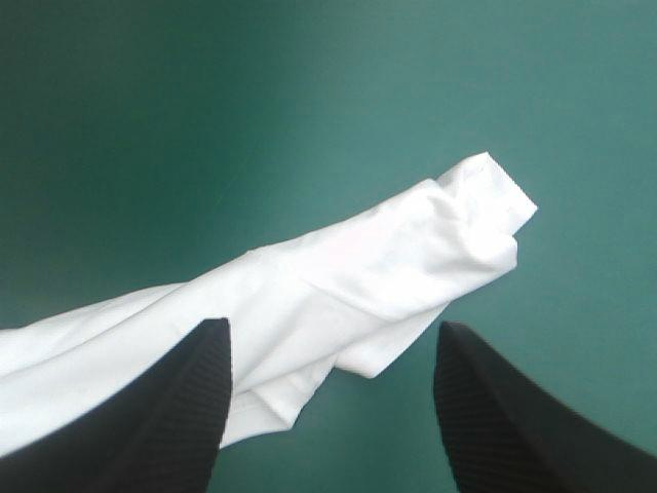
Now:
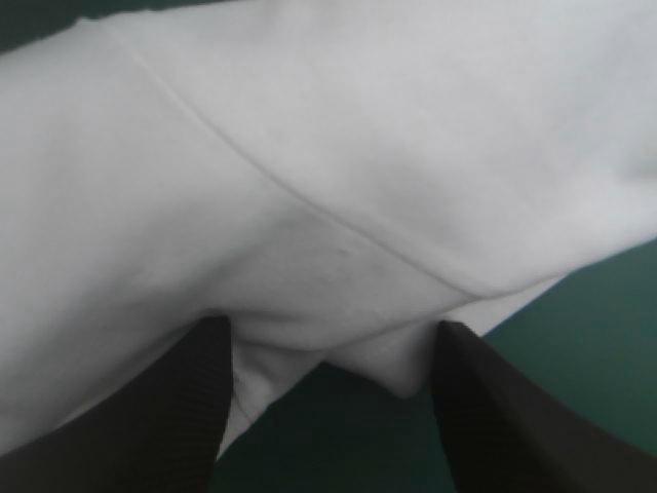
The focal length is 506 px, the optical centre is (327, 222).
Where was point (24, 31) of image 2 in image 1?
[219, 256]
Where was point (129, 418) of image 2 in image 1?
on the gripper
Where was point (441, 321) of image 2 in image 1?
on the gripper
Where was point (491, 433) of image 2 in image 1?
on the gripper
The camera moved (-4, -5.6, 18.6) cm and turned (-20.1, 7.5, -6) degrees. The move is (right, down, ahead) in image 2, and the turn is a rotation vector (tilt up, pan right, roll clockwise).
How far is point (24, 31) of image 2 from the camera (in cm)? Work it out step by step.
In image 1: (219, 256)
Lens distortion: small
With the camera's turn undone = (219, 256) rotated by (20.1, -7.5, 6) degrees = (147, 56)
Shift in x = 147 - 24 = 123 px
Pixels from centre = 147 - 327 = -180 px
Depth = (focal length * move right - pixels from centre * move ahead) / shift = (506 * (-4) - (-180) * 18.6) / 123 = (-2024 - (-3348)) / 123 = 1324 / 123 = 10.8 cm
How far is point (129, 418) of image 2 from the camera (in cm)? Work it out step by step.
In image 1: it moves with the camera, so can't triangulate
Depth by eye ~ 7.7 cm
